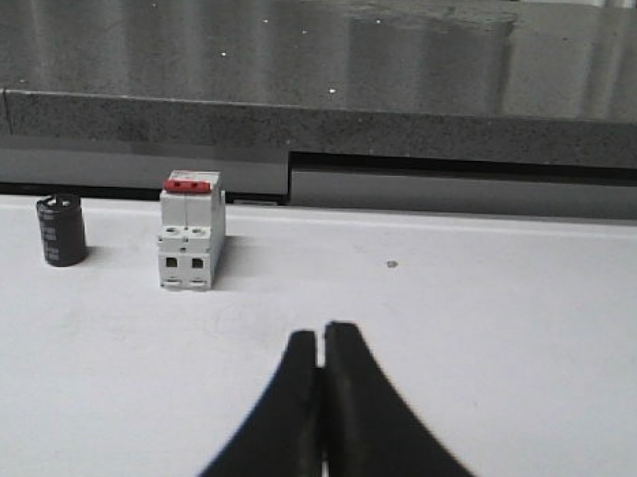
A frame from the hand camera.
Along the viewing direction, how far away is point (147, 361)?
40 centimetres
Quick one: depth of point (258, 349)?
42 centimetres
What's the distance from my viewpoint to point (116, 423)?
36 centimetres
